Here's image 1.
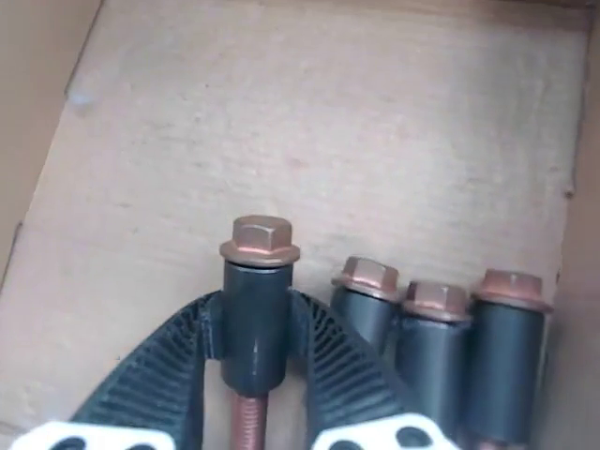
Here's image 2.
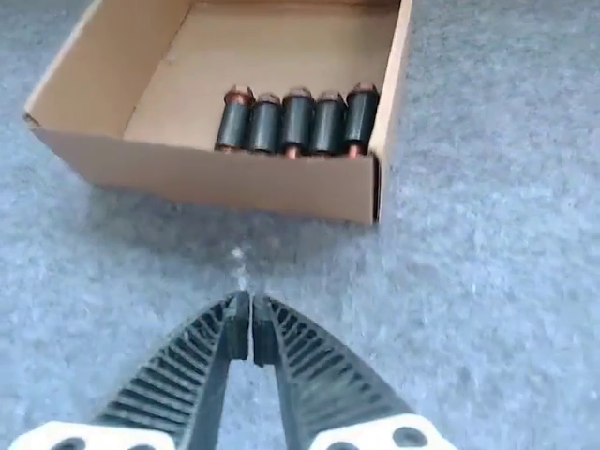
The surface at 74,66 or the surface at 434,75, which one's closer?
the surface at 74,66
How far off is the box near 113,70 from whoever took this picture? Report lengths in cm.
26.9 centimetres
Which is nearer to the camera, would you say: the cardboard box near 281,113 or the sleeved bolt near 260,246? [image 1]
the sleeved bolt
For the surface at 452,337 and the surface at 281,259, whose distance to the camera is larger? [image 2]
the surface at 281,259
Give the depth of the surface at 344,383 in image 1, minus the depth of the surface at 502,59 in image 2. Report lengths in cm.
-18.6 centimetres
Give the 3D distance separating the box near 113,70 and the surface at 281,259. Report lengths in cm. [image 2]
16.3 centimetres
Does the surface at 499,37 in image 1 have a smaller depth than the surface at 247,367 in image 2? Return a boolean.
true
